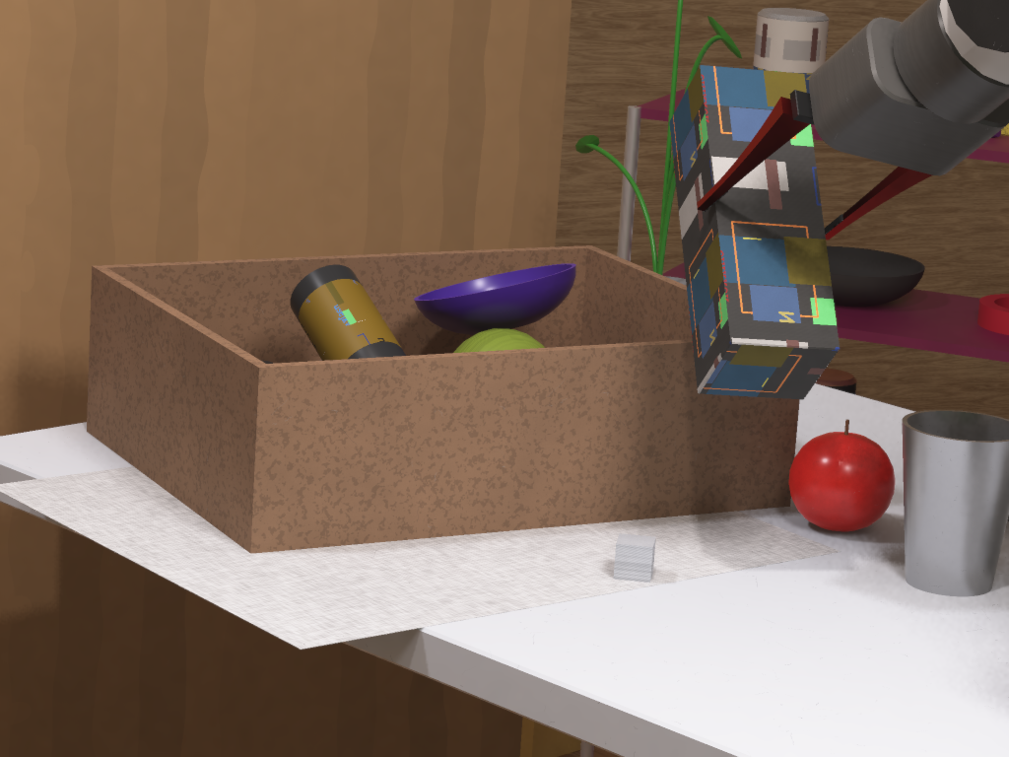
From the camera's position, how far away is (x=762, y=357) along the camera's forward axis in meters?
1.88

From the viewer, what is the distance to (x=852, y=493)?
204.4 cm

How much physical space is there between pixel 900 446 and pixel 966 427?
319 mm

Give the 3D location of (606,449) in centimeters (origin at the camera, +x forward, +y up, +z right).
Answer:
(204.9, -4.7, 6.7)

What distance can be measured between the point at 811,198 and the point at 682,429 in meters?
0.22

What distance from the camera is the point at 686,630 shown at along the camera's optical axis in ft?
6.08

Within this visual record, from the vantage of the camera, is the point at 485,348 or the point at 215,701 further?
the point at 215,701

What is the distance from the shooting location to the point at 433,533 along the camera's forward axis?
2.00 m

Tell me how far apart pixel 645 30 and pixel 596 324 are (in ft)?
8.67

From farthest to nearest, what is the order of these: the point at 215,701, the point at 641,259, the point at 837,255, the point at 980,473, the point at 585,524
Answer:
the point at 641,259 → the point at 837,255 → the point at 215,701 → the point at 585,524 → the point at 980,473

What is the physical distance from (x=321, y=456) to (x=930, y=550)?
1.268ft

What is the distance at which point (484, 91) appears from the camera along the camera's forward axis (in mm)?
2590

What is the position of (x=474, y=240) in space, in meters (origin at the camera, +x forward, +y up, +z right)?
(2.620, 0.117, -0.025)

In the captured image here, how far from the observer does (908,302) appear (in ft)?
11.04

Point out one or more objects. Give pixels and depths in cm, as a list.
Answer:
- bowl (501, 303): 216.7 cm
- box (752, 241): 189.6 cm

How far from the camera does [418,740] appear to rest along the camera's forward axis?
270.4 cm

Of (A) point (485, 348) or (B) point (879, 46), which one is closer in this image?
(B) point (879, 46)

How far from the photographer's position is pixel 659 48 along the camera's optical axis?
16.227ft
